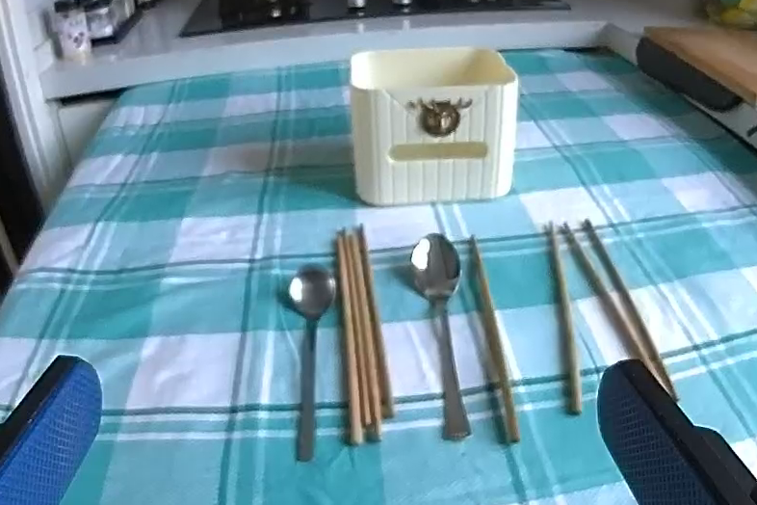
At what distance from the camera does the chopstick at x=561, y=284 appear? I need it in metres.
0.469

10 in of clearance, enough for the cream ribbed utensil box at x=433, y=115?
yep

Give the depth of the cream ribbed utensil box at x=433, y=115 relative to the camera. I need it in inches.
21.6

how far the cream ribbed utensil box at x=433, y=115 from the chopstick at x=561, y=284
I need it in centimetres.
19.5

